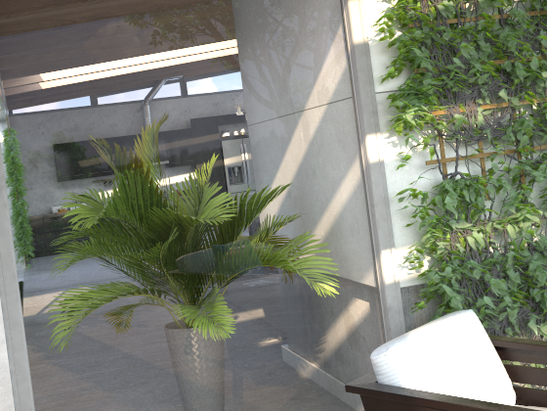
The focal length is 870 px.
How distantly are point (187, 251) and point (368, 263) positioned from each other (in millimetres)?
883

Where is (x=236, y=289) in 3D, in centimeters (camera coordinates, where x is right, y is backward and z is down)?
(-17, -400, 38)

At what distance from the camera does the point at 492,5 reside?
4.12 metres

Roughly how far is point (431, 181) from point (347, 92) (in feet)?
1.97

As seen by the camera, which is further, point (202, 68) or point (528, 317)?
point (528, 317)

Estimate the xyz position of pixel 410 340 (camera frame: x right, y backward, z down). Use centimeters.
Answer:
(48, -306, 47)

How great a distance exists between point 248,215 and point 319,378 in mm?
837

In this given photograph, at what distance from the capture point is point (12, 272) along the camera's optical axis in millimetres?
3682

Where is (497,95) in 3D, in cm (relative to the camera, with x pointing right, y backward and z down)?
(107, -416, -53)

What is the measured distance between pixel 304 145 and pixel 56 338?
1424mm

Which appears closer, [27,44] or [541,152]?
[27,44]

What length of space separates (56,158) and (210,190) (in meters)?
0.71

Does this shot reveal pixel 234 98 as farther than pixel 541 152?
No

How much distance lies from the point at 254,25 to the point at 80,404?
1.88 m

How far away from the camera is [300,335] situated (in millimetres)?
4091

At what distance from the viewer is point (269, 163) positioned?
159 inches

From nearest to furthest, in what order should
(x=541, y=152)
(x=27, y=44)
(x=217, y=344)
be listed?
(x=27, y=44)
(x=217, y=344)
(x=541, y=152)

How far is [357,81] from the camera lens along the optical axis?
412 centimetres

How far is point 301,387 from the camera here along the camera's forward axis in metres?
4.10

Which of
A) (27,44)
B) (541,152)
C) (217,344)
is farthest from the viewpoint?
(541,152)

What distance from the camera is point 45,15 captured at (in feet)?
12.3

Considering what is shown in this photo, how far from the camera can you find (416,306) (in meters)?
4.09

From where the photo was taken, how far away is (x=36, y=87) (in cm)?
373
